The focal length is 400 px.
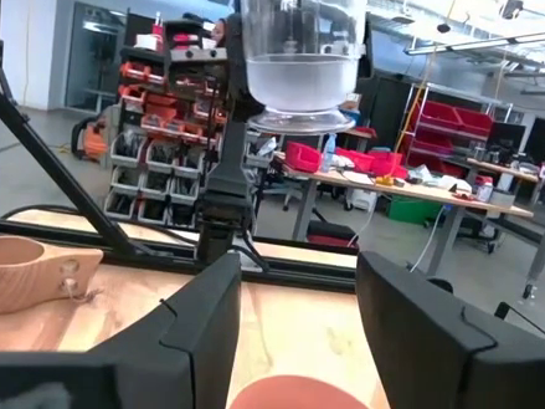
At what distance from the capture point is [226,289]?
8.1cm

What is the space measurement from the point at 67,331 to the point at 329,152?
2.05 meters

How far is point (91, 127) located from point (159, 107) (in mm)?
1695

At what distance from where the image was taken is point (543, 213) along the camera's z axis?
3.35m

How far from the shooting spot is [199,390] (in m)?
0.06

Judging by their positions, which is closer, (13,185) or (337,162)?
(337,162)

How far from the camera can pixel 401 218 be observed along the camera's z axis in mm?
4304

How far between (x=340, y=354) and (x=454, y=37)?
5.37 meters

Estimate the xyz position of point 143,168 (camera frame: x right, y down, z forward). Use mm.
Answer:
(-697, -194, 2139)

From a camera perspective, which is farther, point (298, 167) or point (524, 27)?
point (524, 27)

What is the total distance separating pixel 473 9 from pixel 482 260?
2838mm

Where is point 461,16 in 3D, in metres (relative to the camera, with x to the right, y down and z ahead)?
(2.150, -2.140, 4.608)

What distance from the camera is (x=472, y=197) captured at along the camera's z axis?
2650 millimetres

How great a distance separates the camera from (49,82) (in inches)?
183.20

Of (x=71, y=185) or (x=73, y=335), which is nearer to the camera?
(x=73, y=335)

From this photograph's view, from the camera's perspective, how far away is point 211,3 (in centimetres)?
487.4

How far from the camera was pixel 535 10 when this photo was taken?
440.7 centimetres
